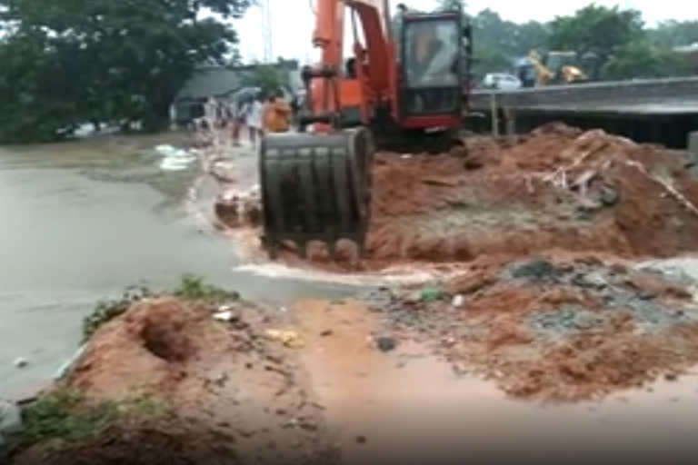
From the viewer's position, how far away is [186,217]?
15719mm

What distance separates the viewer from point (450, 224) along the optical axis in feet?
40.1

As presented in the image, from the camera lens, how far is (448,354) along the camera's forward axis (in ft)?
25.1

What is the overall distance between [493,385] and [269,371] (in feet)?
4.85

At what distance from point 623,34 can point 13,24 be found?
2250 centimetres

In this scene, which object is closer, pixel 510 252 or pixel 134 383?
pixel 134 383

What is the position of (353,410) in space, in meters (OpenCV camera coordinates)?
(0.02, 1.07, 6.72)

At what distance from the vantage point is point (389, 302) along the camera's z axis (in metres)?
9.20

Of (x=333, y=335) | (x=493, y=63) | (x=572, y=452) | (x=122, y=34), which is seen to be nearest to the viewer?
(x=572, y=452)

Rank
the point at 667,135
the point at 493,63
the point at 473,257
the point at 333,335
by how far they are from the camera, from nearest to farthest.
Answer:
the point at 333,335, the point at 473,257, the point at 667,135, the point at 493,63

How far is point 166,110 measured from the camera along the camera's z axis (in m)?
42.9

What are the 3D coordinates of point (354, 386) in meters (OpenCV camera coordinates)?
(0.04, 0.99, 7.20)

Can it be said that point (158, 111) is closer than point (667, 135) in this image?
No

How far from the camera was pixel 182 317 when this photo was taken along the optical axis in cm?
806

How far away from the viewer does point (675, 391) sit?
22.3 feet

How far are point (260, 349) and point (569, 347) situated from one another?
213cm

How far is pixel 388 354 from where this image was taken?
7.79m

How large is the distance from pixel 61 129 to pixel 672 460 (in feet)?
124

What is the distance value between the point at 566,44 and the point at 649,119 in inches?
1036

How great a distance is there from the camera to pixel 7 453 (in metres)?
5.55

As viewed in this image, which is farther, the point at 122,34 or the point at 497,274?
the point at 122,34

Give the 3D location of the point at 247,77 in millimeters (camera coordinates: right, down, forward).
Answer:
(-4169, -6375, 46156)

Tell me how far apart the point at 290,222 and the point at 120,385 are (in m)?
3.45
